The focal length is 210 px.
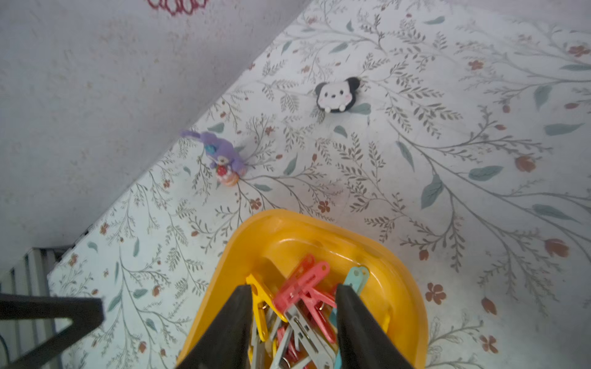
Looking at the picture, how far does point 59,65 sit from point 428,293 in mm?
501

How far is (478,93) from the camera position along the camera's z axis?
9.52 inches

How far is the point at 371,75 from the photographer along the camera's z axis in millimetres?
294

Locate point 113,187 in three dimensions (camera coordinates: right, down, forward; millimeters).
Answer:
(-353, 12, 407)

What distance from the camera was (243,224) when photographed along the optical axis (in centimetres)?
19.4

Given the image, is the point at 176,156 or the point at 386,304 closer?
the point at 386,304

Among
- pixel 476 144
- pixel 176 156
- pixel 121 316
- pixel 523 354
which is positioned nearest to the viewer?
pixel 523 354

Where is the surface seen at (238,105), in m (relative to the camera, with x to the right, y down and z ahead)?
(-0.090, -0.119, 0.348)

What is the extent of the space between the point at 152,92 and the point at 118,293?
30.1 cm

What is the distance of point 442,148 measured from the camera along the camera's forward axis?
232 millimetres

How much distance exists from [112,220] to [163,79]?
0.238 meters

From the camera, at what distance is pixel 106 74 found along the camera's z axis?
30.9cm

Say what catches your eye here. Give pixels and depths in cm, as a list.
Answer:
- panda toy (337, 94): 26.9 cm

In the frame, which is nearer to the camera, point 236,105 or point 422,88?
point 422,88

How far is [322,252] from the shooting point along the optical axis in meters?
0.225

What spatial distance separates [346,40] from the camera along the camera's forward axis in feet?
1.089

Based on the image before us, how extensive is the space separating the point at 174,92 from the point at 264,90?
0.586ft

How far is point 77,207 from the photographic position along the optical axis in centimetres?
38.5
